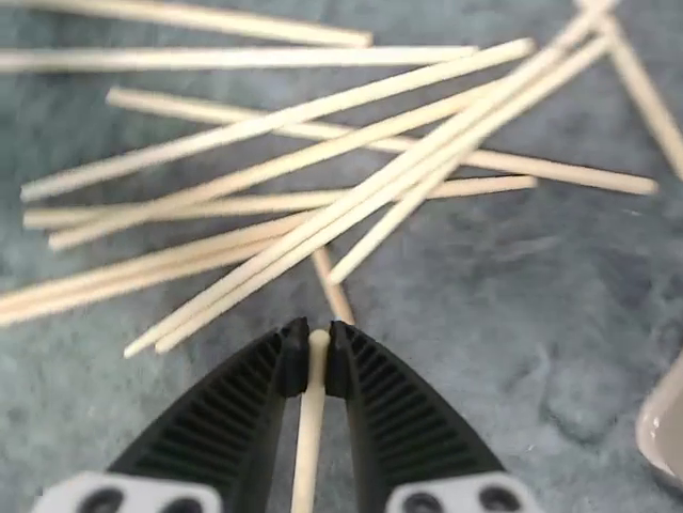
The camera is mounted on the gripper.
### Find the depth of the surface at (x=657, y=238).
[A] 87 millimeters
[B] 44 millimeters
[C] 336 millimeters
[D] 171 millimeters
[D]

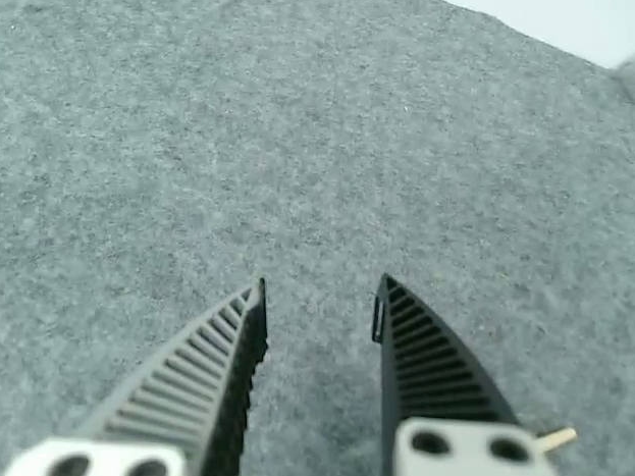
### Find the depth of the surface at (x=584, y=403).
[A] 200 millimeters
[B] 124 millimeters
[A]

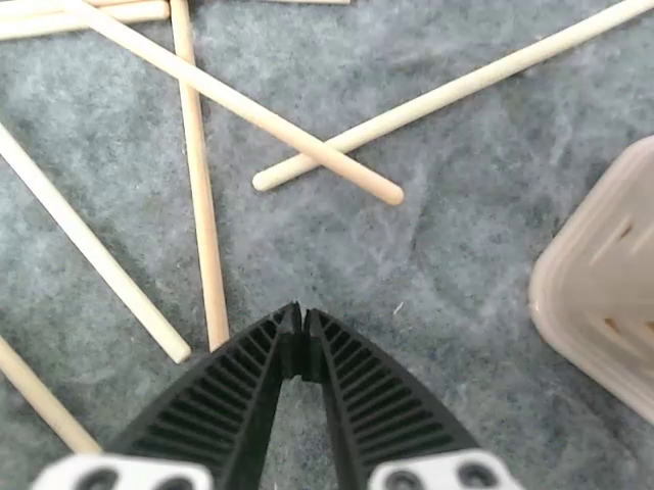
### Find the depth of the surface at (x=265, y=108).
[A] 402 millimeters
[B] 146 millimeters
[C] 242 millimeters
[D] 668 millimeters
[B]

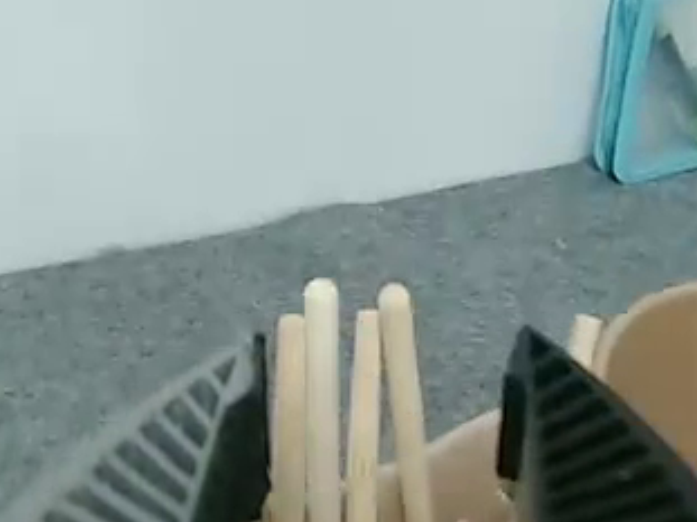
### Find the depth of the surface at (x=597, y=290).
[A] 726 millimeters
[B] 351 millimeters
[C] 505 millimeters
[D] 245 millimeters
[C]

